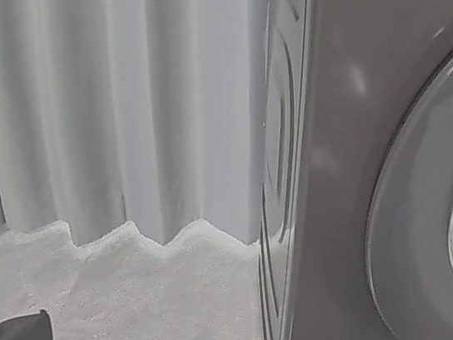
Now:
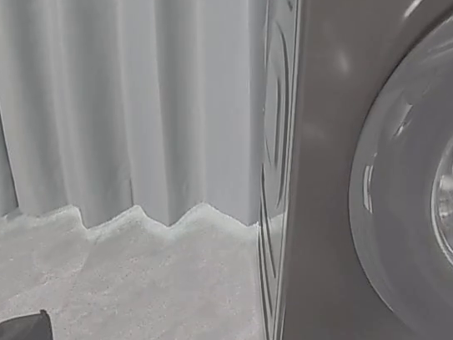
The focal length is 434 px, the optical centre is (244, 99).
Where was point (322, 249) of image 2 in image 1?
[330, 292]
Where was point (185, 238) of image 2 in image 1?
[180, 257]
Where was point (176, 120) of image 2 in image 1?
[170, 133]
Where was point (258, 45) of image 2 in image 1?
[257, 53]
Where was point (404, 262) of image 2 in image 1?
[422, 306]
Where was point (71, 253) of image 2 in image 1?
[60, 273]
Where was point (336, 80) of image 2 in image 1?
[350, 104]
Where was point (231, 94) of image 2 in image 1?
[229, 106]
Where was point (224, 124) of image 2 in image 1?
[222, 138]
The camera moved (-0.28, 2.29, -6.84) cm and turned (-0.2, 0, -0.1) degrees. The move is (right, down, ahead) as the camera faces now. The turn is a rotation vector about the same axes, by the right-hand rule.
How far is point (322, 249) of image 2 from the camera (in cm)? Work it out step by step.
In image 1: (330, 292)
Lens distortion: too large to triangulate
Depth ≈ 50.0 cm
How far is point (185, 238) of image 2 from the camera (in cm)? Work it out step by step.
In image 1: (180, 257)
Lens distortion: too large to triangulate
Depth ≈ 106.6 cm
